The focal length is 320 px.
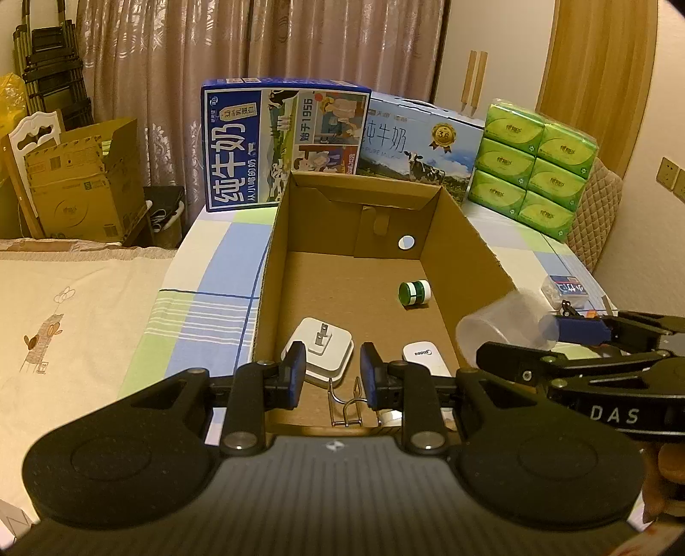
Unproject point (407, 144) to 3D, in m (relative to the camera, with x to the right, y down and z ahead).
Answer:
(0.142, -0.247, 0.579)

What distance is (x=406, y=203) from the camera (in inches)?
16.62

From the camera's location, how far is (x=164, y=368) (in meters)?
0.289

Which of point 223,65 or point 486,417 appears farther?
point 223,65

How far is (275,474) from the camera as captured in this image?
5.0 centimetres

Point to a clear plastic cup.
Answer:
[492, 329]

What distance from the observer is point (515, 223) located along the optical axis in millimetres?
654

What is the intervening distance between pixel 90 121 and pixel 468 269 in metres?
1.928

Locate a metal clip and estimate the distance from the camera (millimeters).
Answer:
(347, 404), 285 millimeters

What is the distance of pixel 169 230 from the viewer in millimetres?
1365

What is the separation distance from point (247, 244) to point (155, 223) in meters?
1.101

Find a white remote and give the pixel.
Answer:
(424,357)

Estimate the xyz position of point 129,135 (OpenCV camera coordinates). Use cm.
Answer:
(-71.1, -47.0, 87.0)

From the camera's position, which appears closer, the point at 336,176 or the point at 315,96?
the point at 336,176

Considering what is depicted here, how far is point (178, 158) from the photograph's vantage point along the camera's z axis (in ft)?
4.879

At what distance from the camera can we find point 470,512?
0.038 meters

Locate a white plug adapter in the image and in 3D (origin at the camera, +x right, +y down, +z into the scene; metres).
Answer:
[319, 351], at (-0.014, 0.077, 0.299)

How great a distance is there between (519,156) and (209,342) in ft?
2.249

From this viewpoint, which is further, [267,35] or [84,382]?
[267,35]

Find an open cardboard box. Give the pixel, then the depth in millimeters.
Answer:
(467, 240), 344 millimeters

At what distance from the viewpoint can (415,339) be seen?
364mm

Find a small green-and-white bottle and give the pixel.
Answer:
(414, 293)

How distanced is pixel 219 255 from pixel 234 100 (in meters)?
0.240
